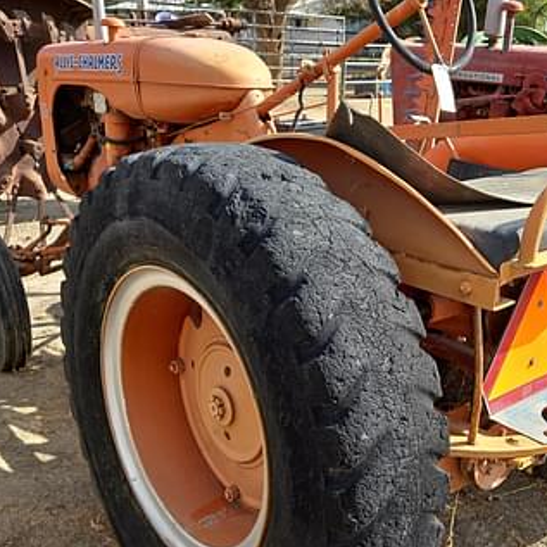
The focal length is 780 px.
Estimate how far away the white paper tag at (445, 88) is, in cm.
254.9
